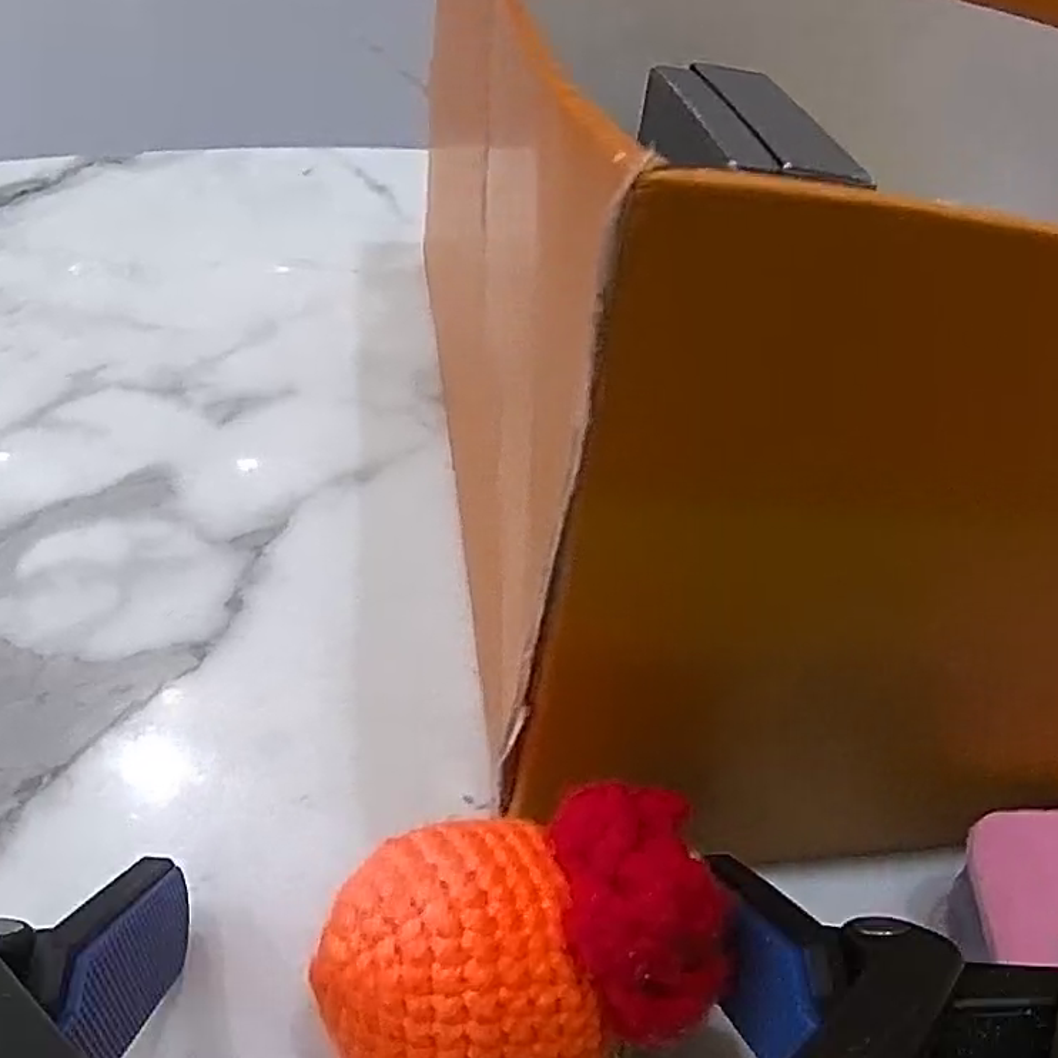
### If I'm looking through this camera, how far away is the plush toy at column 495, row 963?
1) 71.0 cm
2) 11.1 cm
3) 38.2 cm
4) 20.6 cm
2

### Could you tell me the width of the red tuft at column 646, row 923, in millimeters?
17 mm

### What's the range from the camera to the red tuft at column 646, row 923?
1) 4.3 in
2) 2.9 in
1

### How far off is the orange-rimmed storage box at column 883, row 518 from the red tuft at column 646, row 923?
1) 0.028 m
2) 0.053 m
2

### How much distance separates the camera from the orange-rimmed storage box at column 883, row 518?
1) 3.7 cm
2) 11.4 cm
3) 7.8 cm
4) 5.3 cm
2

